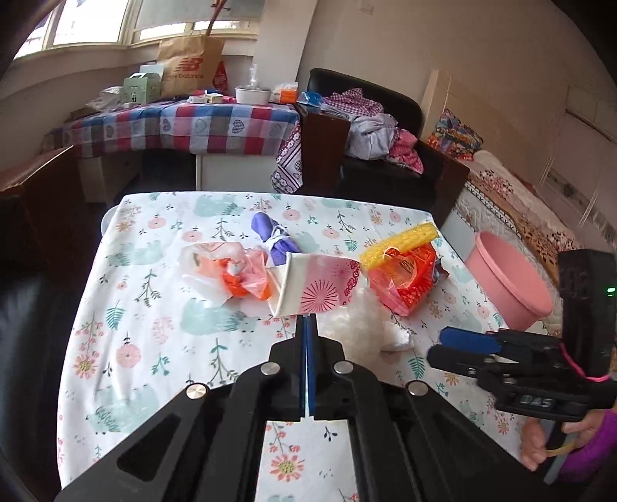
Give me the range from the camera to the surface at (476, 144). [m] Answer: 1.240
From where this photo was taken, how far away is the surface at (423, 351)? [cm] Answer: 20.5
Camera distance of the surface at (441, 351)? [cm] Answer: 14.5
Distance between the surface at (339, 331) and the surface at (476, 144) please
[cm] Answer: 185.8
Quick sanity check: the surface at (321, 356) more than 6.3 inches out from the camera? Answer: no
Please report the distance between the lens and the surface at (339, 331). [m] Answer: 0.159
